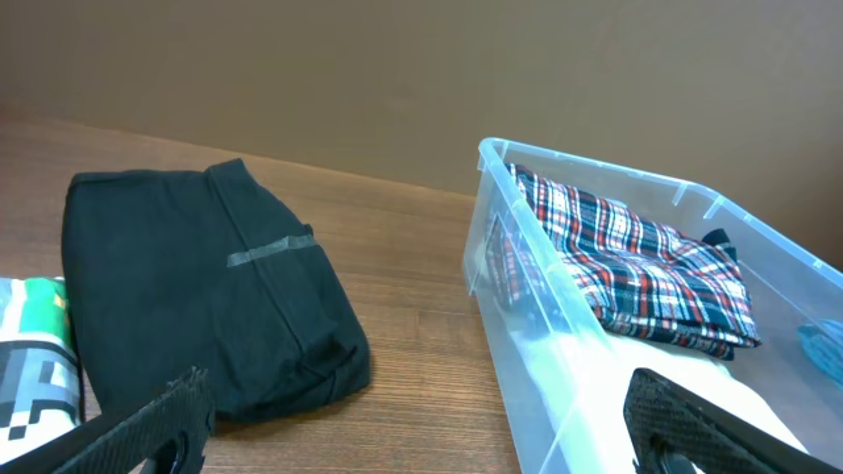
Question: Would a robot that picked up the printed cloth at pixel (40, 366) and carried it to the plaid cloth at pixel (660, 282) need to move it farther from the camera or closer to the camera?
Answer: farther

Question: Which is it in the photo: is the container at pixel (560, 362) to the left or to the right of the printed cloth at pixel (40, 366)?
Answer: right

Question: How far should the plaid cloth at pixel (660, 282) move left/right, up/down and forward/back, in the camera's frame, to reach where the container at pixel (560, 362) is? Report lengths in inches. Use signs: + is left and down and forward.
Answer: 4.7, 1.2, -4.7

